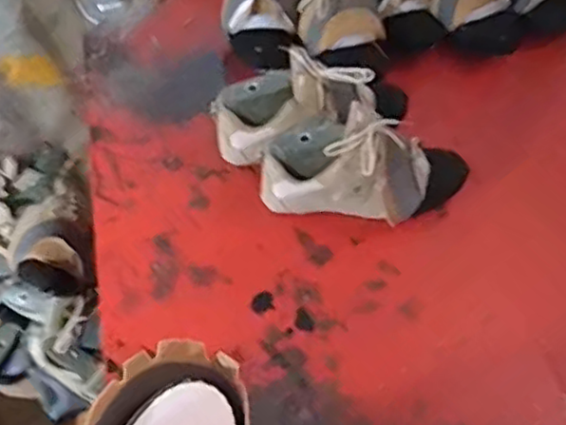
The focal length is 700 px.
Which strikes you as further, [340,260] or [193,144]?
[193,144]

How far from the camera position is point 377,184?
0.871 m

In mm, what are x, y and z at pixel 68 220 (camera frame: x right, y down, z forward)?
(-356, 13, 1154)

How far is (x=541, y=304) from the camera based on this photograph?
0.910 meters

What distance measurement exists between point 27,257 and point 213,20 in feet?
1.582

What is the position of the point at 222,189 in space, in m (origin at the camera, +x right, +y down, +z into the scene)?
(-0.082, -0.031, 0.942)

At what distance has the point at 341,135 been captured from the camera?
0.840 meters

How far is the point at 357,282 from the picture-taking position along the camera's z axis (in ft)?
2.860

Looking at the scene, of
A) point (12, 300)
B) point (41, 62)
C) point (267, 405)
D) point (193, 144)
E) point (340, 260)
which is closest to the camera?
point (267, 405)

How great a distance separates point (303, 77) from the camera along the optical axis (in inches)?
34.92

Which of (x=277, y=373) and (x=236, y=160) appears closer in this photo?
(x=277, y=373)

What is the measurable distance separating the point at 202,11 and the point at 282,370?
617 millimetres

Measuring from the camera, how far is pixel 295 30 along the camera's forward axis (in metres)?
1.022

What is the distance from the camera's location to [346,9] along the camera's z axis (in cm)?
100.6

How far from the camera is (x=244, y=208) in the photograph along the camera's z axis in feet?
3.041

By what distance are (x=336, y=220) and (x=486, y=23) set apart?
39.8 centimetres

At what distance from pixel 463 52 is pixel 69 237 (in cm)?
68.8

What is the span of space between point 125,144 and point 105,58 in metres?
0.190

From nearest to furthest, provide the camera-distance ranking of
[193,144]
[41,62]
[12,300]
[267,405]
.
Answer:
[267,405]
[193,144]
[12,300]
[41,62]

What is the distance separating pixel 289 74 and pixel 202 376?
50.9 cm

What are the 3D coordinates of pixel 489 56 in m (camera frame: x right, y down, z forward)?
(0.312, -0.235, 1.068)

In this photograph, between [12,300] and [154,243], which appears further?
[12,300]

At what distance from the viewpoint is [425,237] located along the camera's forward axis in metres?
0.925
